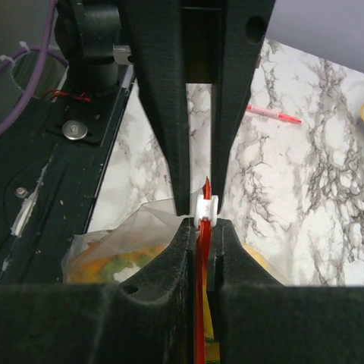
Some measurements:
Is the red pen at (274, 115) still farther away than 70 cm along the line the tool tip is pointing? Yes or no?
no
How far would my fingertips travel in a straight line to get to the white slider at (205, 203)? Reply in plain English.
The gap between the jaw tips and the white slider at (205, 203) is about 1.2 cm.
